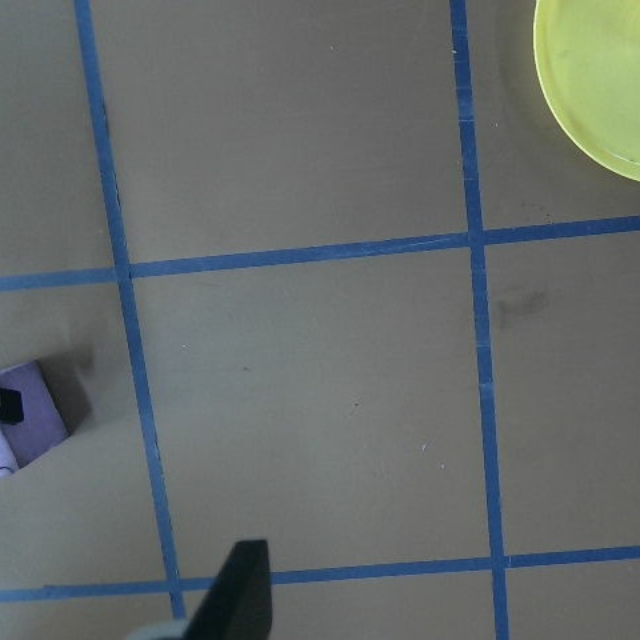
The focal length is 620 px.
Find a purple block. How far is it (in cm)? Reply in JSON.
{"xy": [40, 432], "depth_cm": 42.4}
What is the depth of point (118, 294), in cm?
43.1
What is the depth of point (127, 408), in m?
0.45
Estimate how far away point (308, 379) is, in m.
0.44
